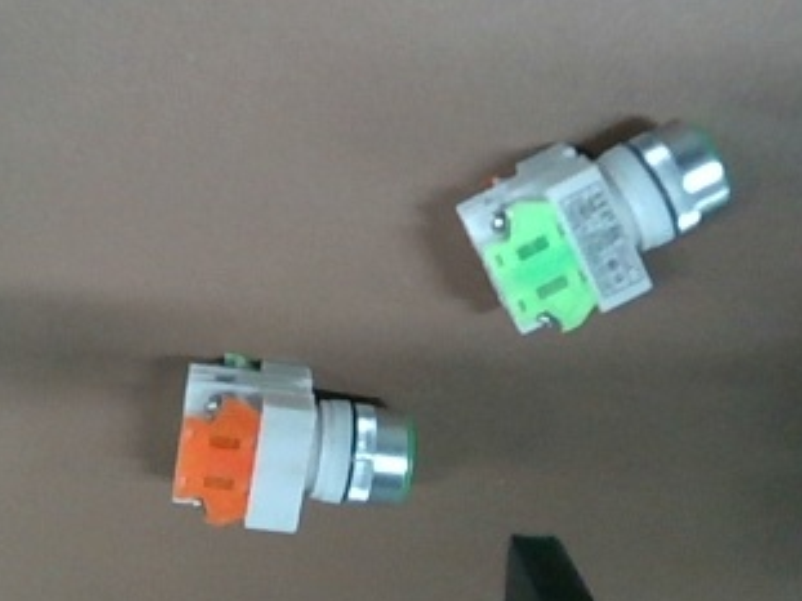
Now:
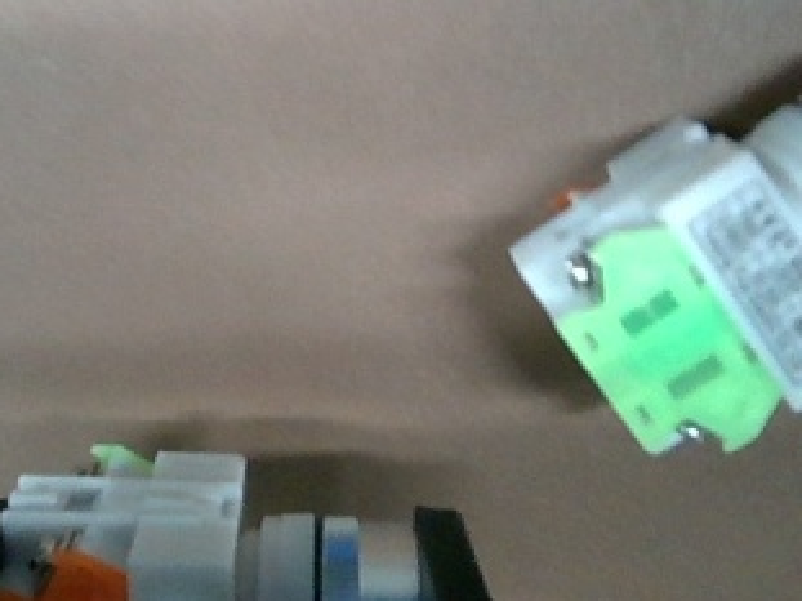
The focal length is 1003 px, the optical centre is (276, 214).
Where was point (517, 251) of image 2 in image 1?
[460, 208]
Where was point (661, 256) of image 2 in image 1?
[543, 217]
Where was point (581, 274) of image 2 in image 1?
[498, 222]
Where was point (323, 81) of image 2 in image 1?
[357, 92]
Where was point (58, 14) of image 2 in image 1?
[201, 27]
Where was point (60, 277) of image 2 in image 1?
[172, 192]
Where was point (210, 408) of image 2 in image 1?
[253, 287]
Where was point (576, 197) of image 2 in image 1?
[497, 181]
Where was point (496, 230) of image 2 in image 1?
[447, 195]
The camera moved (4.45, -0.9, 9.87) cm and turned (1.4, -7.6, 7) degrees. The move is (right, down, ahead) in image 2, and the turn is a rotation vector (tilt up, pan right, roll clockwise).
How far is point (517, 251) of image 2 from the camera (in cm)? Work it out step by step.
Match in image 1: (460, 208)
Lens distortion: small
Corrected for the turn = (460, 208) rotated by (-1.4, 7.6, -7) degrees = (601, 201)
Disparity in x = 601 − 517 = 84 px
Pixels from centre = 601 − 276 = 325 px
Depth = (focal length × move right − pixels from centre × move ahead) / disparity = (1003 × 4.45 − 325 × 9.87) / 84 = (4463.35 − 3207.75) / 84 = 1255.6 / 84 = 14.9 cm
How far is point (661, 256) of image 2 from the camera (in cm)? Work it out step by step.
Match in image 1: (543, 217)
Lens distortion: small
Corrected for the turn = (543, 217) rotated by (-1.4, 7.6, -7) degrees = (691, 200)
Disparity in y = 200 − 256 = -56 px
Pixels from centre = 200 − 214 = -14 px
Depth = (focal length × move down − pixels from centre × move ahead) / disparity = (1003 × (-0.9) − (-14) × 9.87) / (-56) = (-902.7 − (-138.18)) / (-56) = -764.52 / (-56) = 13.7 cm
